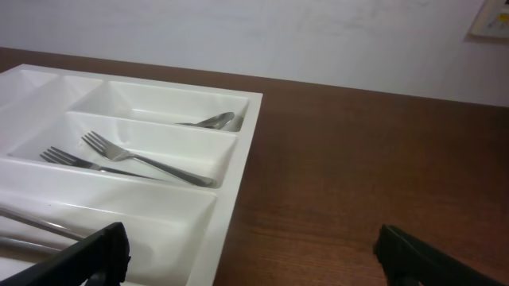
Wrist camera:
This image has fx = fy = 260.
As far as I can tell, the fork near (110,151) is 371mm from the camera.
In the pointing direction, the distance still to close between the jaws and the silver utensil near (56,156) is 226mm.
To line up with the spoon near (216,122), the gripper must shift left.
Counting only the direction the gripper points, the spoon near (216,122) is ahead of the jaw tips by 318mm.
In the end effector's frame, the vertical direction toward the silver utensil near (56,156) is down.
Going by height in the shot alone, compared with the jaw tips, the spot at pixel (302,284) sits lower.
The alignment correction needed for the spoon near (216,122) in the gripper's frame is 59mm to the left and 73mm down.
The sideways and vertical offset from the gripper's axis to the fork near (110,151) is 207mm to the left and 95mm down.
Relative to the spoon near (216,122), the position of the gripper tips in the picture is lower.
